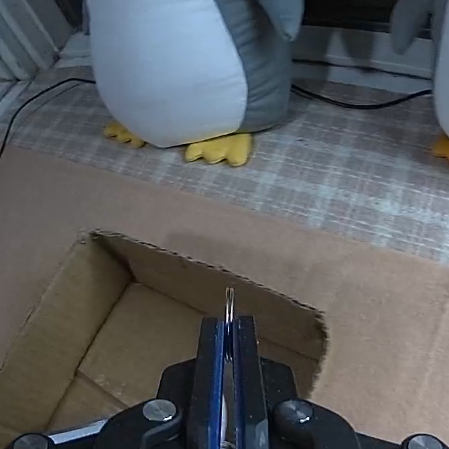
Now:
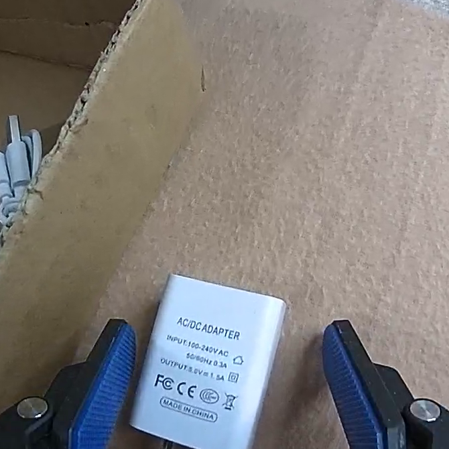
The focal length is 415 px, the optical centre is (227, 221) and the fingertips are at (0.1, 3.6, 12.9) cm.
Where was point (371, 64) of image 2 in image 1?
[443, 333]
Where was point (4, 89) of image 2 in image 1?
[165, 330]
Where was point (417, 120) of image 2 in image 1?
out of view
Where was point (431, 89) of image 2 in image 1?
out of view
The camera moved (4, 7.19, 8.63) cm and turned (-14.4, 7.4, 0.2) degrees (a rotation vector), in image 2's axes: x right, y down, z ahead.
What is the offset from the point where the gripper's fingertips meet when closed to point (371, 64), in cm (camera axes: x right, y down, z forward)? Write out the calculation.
Match in image 1: (443, 333)
Lens distortion: too large to triangulate
Depth by eye: about 15.2 cm
Right of the camera: about 5.8 cm
Down from the camera: about -6.4 cm
From the fingertips = (right, down, depth) - fingertips = (5.8, -6.4, 15.2) - (0.1, 3.6, 12.9) = (5.7, -10.0, 2.3) cm
Is that point where the fingertips would close? no
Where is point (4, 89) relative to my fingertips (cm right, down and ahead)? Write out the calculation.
Match in image 1: (165, 330)
Lens distortion: too large to triangulate
Depth by eye: about 17.9 cm
Right of the camera: about -11.2 cm
Down from the camera: about -6.6 cm
From the fingertips = (right, down, depth) - fingertips = (-11.2, -6.6, 17.9) - (0.1, 3.6, 12.9) = (-11.3, -10.2, 5.0) cm
Is that point where the fingertips would close? no
